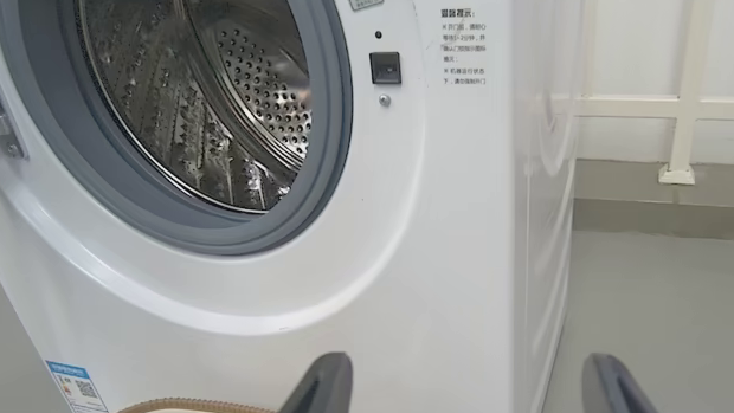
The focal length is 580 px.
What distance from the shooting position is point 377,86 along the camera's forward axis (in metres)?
0.419

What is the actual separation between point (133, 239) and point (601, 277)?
2.388 feet

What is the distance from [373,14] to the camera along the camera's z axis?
1.311 feet

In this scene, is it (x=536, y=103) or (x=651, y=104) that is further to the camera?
(x=651, y=104)

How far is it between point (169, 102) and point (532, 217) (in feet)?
1.557

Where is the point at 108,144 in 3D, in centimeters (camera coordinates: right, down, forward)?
(-24.2, -5.6, 59.9)

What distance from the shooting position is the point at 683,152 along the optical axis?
1.086 m

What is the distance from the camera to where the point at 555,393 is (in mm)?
712

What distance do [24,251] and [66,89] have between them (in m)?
0.175

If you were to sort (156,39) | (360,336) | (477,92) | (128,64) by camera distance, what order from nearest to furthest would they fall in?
(477,92)
(360,336)
(128,64)
(156,39)

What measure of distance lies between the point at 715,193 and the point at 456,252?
884mm

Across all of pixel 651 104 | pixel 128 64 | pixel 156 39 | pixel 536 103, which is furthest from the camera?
pixel 651 104

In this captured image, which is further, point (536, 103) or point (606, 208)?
point (606, 208)

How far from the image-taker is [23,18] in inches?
20.60

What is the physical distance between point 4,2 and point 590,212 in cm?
94.2

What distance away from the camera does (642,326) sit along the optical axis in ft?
2.697

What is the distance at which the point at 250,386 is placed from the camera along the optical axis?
586 mm

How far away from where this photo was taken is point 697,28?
100.7 centimetres

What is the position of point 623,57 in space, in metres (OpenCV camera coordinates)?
(0.490, -0.288, 1.118)

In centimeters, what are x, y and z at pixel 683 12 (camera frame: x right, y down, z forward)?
(57.0, -35.4, 104.4)

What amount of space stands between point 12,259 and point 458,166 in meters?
0.493

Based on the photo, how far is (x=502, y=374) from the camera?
18.02 inches
